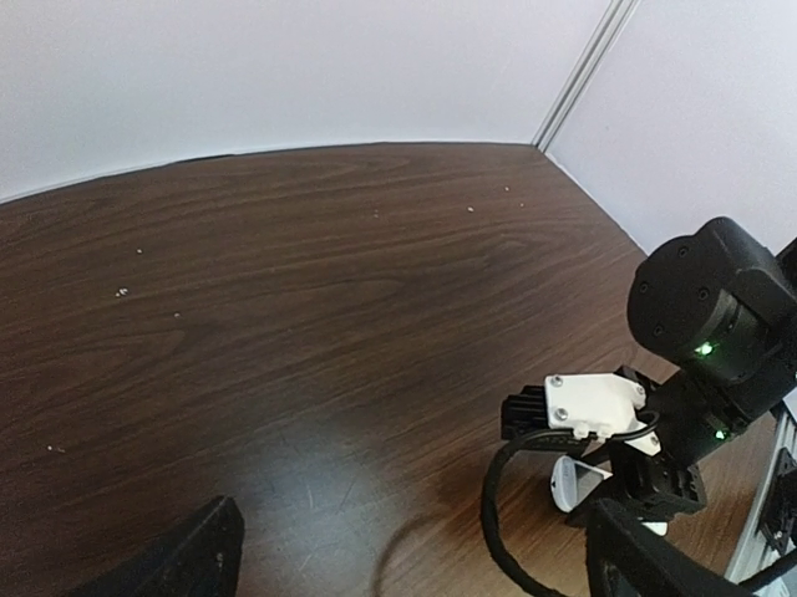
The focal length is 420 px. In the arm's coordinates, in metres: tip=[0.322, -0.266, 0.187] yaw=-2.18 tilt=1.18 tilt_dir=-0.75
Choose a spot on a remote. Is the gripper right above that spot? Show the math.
Remote: pixel (573, 478)
Spot straight below the gripper: (319, 579)
Gap right in the image ≈ 0.180 m
Gap up in the image ≈ 0.076 m
Image right, in the arm's axes = (cos(yaw), sin(yaw)) = (cos(-2.18), sin(-2.18)) = (-0.572, -0.820)
Image up, in the arm's axes = (-sin(yaw), cos(yaw)) = (0.820, -0.572)
Move = gap right · image right + gap up · image up = 0.180 · (-0.572, -0.820) + 0.076 · (0.820, -0.572) = (-0.041, -0.191) m
New position = tip + move = (0.322, -0.266) + (-0.041, -0.191) = (0.281, -0.457) m
Distance to move = √((-0.041)² + (-0.191)²) = 0.195 m
Lined up (within 0.02 m)? 0.195 ≥ 0.02, so no
